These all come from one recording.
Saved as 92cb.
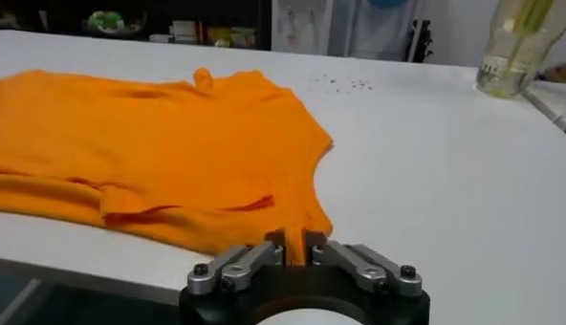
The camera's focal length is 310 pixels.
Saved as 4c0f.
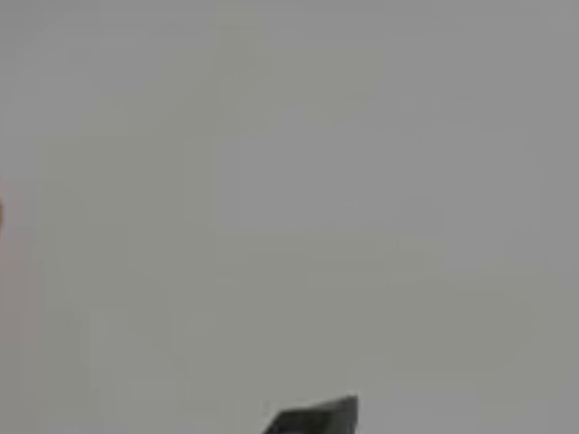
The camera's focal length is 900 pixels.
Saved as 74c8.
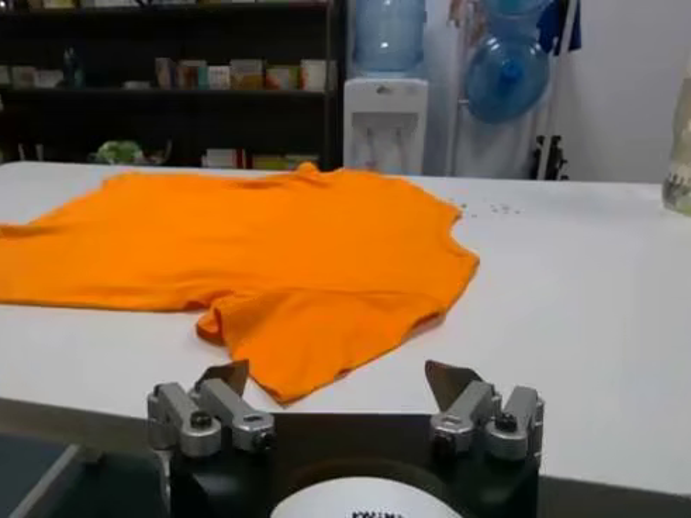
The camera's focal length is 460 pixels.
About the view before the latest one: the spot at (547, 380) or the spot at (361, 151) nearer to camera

spot at (547, 380)

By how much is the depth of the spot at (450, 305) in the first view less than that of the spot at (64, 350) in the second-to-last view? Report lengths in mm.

158

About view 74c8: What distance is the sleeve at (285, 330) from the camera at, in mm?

352

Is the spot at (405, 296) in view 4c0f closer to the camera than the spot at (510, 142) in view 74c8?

Yes

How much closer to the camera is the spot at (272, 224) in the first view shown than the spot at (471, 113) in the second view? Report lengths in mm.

158

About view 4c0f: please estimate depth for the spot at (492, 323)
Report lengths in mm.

330

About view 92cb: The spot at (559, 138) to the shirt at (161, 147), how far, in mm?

543

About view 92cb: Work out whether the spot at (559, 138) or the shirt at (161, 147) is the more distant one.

spot at (559, 138)

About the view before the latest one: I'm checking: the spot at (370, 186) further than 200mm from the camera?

Yes

